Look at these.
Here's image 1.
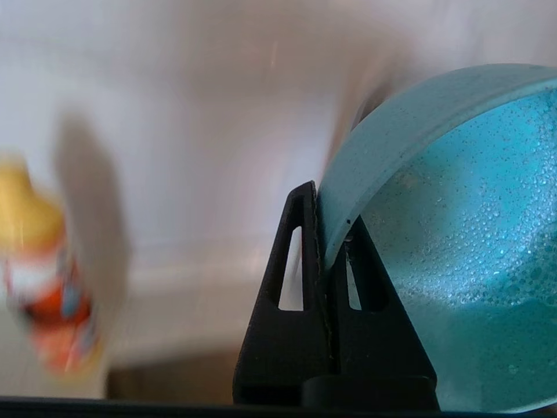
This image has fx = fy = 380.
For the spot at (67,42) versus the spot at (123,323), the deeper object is the spot at (123,323).
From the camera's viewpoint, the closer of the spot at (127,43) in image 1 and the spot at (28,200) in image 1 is the spot at (28,200) in image 1.
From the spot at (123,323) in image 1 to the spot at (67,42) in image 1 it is 31 centimetres.
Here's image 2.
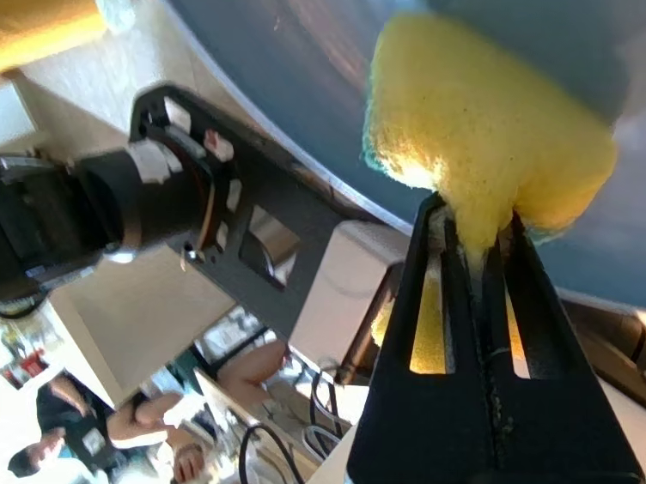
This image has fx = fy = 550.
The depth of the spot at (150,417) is 336 centimetres.
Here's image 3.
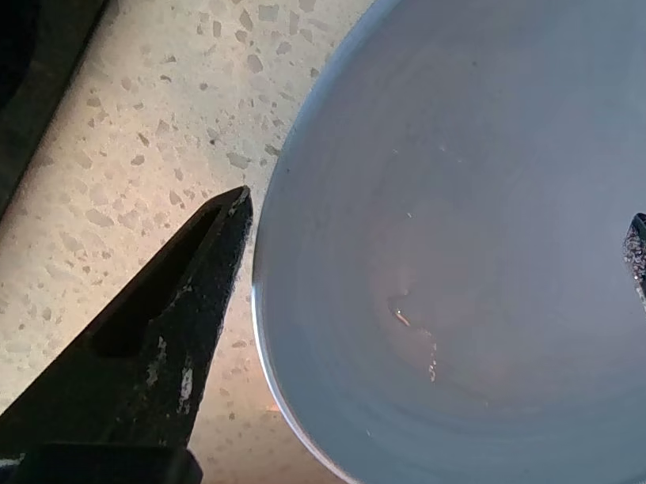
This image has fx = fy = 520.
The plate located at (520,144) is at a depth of 14 centimetres.
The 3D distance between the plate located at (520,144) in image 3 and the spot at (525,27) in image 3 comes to 3 centimetres.
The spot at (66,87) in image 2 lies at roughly 257 centimetres from the camera.
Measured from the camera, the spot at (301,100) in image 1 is 46 centimetres away.
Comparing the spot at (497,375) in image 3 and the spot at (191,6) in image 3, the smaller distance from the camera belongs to the spot at (191,6) in image 3.
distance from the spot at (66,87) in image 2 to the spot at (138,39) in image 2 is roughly 69 centimetres
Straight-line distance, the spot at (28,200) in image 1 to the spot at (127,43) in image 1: 17 centimetres.
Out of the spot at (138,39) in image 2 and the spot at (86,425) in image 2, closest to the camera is the spot at (138,39) in image 2.
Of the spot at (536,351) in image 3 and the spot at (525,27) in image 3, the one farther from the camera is the spot at (536,351) in image 3.
